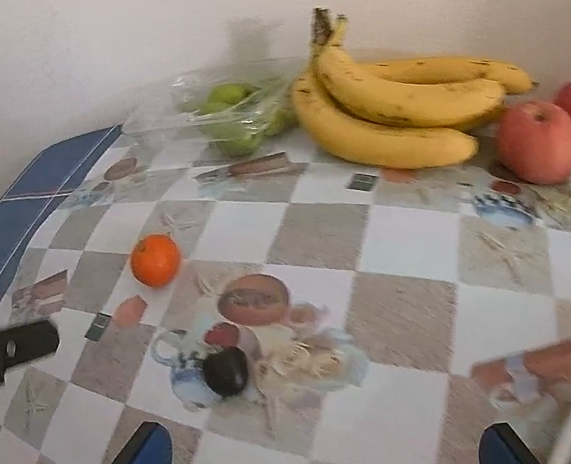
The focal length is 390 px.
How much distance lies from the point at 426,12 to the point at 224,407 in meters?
0.40

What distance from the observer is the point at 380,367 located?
203mm

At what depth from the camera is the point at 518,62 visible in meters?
0.33

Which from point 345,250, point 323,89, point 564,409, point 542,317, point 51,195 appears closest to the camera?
point 564,409

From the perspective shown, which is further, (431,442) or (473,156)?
(473,156)

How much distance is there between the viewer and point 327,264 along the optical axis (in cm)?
26.2

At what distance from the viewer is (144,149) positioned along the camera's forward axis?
470mm

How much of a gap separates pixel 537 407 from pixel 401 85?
0.25m

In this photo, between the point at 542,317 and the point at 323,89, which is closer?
the point at 542,317

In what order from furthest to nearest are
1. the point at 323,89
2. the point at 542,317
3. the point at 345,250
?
the point at 323,89 > the point at 345,250 > the point at 542,317

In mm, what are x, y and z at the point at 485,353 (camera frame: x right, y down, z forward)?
(113, 65, 190)

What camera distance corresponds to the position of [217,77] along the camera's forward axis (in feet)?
1.50

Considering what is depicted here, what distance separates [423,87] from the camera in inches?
11.20

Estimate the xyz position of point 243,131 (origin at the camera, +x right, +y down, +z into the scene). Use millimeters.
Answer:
(-40, -96, 358)

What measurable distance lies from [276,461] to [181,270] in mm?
167

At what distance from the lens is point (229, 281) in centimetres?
27.5

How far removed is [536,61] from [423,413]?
367 mm

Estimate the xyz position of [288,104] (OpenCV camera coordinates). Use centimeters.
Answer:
(0.1, -12.3, 36.1)

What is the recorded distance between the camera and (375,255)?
0.26m

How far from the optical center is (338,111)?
1.079ft

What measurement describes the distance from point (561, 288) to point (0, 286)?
1.806 ft

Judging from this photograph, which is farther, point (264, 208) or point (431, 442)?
point (264, 208)
